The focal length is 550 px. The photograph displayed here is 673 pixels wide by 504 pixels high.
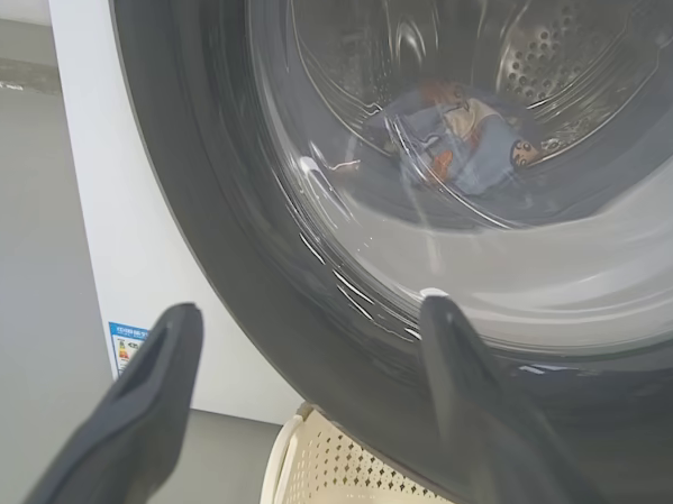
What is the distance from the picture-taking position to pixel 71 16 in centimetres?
35.6

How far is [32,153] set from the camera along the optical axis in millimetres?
907

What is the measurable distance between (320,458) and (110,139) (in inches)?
13.13

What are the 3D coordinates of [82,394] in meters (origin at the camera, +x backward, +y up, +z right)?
(-0.603, -0.156, -0.275)

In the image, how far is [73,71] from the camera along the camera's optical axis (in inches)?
14.86

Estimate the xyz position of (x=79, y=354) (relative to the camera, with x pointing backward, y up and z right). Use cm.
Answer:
(-64.6, -12.0, -30.0)

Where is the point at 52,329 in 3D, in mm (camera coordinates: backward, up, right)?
(-669, -95, -345)

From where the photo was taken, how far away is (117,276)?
48.0cm

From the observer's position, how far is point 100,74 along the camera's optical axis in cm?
37.6

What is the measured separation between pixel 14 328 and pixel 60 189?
0.855 feet

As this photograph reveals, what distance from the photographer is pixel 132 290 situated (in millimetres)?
487

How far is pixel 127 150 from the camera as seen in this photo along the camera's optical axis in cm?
40.6

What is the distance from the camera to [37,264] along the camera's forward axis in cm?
73.3

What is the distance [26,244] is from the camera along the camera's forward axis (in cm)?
75.4
